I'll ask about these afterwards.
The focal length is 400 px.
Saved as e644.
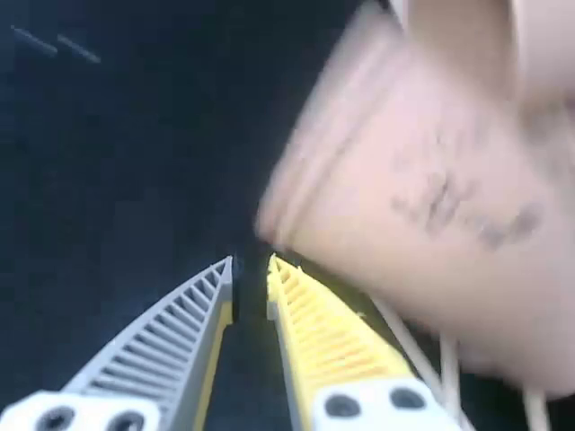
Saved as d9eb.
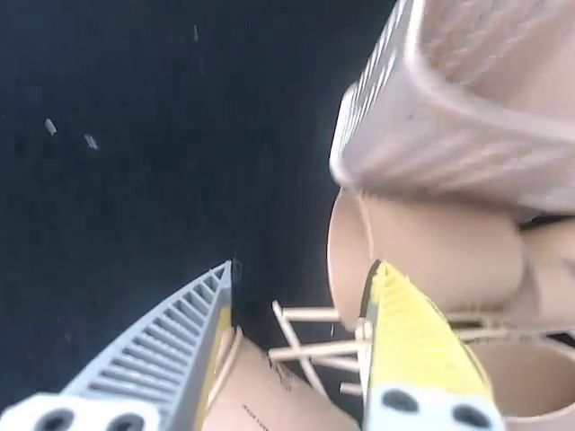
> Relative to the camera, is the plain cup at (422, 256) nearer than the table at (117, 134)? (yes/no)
Yes
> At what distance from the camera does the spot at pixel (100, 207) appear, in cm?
28.8
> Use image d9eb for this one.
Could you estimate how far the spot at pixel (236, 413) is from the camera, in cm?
20.0
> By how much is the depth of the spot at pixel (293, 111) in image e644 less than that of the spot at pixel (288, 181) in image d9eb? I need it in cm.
9.2
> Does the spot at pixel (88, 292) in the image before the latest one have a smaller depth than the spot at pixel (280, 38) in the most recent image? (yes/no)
Yes
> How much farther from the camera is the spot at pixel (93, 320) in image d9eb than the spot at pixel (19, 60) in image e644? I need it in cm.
3.8
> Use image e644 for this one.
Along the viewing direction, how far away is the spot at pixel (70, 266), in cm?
19.6
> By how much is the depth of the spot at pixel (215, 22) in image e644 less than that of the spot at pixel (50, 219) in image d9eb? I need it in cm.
6.4
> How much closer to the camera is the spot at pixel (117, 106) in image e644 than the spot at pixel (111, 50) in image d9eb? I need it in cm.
9.2
